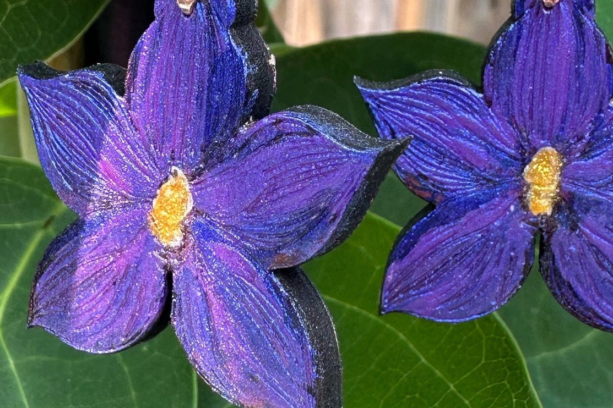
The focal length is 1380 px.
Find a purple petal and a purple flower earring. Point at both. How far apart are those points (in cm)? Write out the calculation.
Purple petal: at (294, 184), depth ≈ 11.6 cm
Purple flower earring: at (200, 194), depth ≈ 12.0 cm
Offset across the image ≈ 0.9 cm
Depth offset = 12.0 − 11.6 = 0.4 cm
Straight-line distance = √(offset across the image² + depth offset²) = √(0.9² + 0.4²) = 1.0 cm
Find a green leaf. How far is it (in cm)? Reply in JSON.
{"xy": [533, 315], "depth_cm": 15.8}
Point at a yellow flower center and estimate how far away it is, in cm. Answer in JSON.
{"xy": [170, 209], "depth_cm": 12.2}
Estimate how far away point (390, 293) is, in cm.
12.6
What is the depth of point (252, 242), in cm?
11.8
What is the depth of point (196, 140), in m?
0.121
